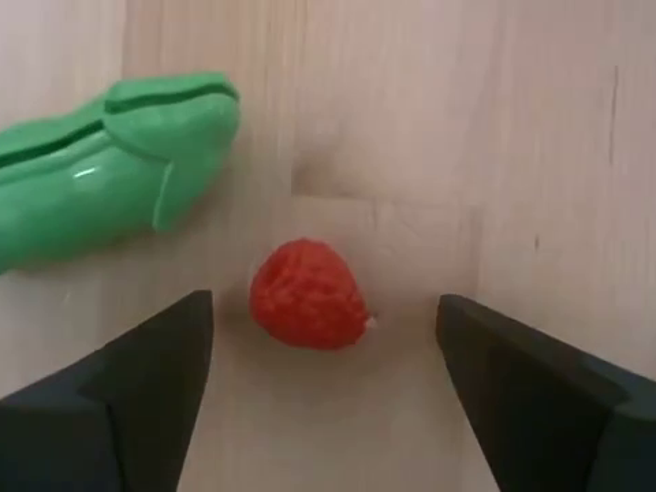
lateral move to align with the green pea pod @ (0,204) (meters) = 0.070 to the left
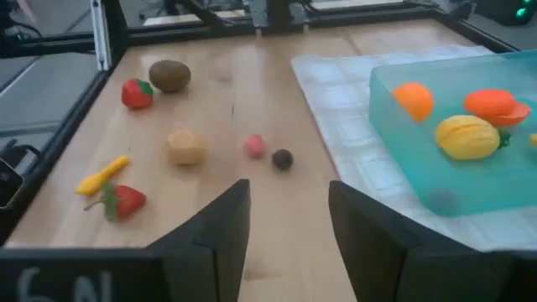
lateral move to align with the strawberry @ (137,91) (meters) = 0.204 to the left
